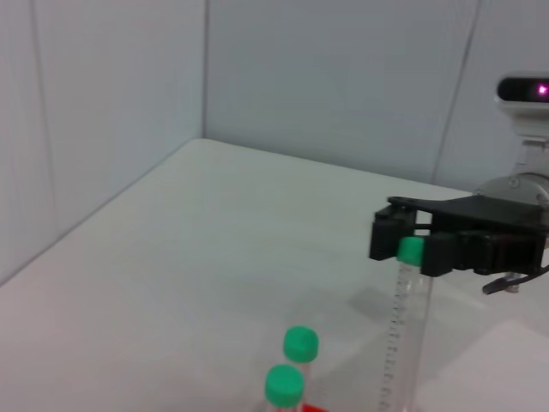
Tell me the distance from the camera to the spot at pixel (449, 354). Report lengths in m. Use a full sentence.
The camera is separated from the spot at pixel (449, 354) by 0.482 m.
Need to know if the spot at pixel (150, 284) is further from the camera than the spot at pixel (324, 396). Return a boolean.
true
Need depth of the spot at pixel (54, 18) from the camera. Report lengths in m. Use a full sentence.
The camera is separated from the spot at pixel (54, 18) by 0.469 m.
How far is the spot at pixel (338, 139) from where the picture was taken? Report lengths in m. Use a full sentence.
Measured from the camera, the spot at pixel (338, 139) is 0.822 m away.
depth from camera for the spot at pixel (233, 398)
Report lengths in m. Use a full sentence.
Along the camera's viewing axis, the spot at pixel (233, 398) is 0.410 m out.
